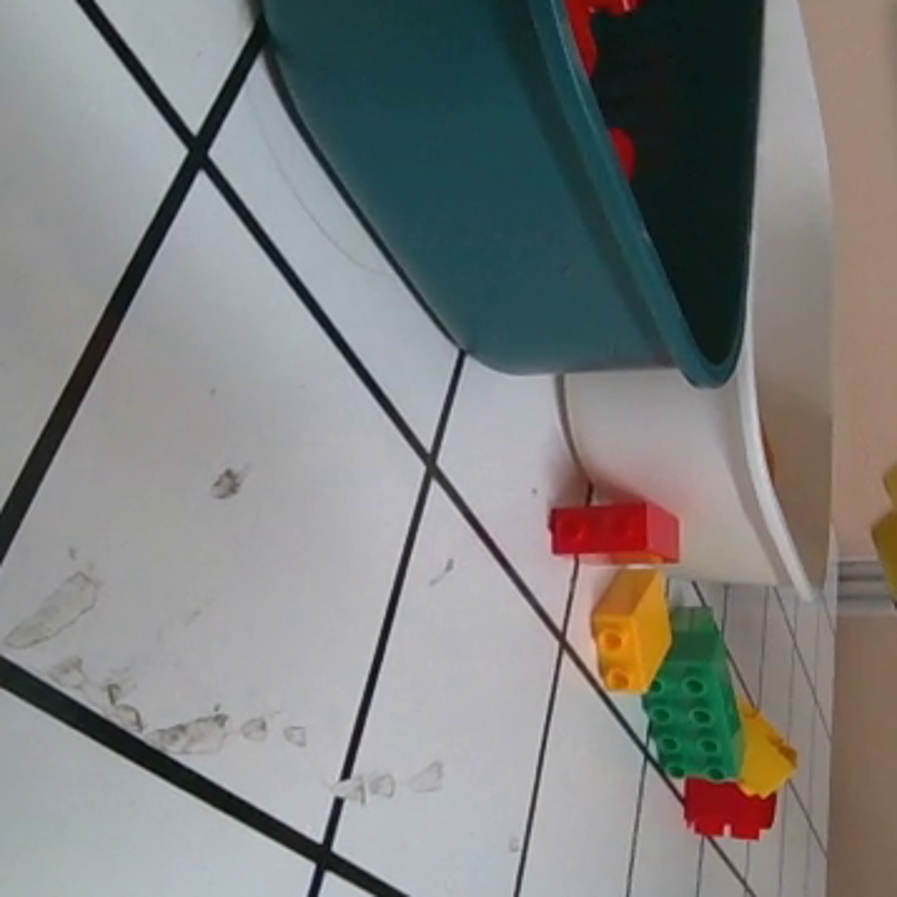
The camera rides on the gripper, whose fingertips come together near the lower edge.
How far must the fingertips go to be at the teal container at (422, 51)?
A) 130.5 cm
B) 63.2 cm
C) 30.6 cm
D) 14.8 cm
D
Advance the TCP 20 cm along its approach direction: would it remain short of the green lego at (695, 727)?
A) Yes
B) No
A
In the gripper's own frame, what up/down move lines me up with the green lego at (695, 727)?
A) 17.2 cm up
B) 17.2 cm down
B
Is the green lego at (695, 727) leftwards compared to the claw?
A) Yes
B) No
B
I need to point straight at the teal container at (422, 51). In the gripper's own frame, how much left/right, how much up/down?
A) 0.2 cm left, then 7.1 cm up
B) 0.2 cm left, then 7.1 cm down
A
